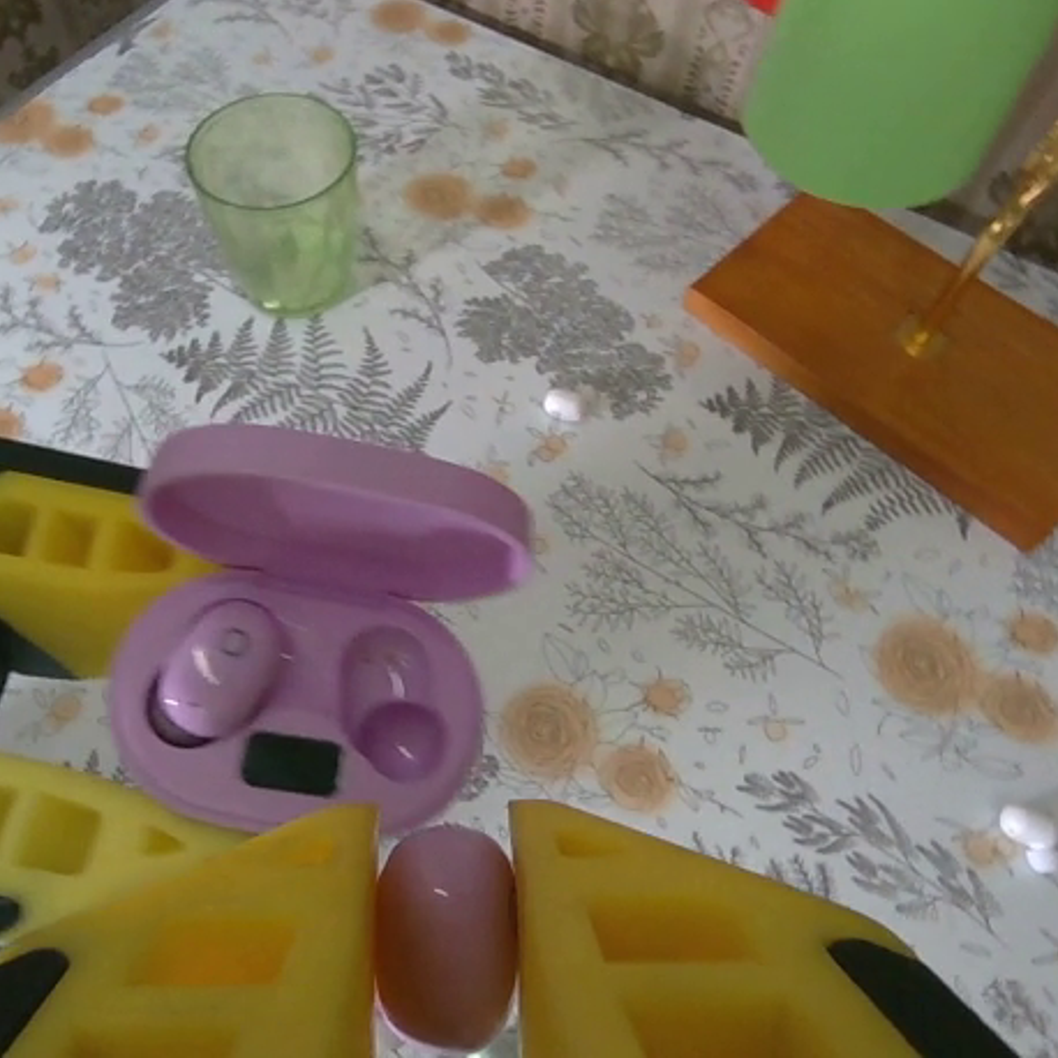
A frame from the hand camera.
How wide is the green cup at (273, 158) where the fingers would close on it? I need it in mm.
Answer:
About 75 mm.
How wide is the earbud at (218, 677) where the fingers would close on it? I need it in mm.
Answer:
About 15 mm.
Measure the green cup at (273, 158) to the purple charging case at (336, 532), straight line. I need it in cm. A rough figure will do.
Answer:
About 37 cm.
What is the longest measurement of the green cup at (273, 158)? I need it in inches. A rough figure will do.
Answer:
About 4 in.
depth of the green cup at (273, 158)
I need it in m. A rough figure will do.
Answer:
About 0.46 m.
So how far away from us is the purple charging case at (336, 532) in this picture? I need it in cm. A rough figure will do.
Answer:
About 14 cm.
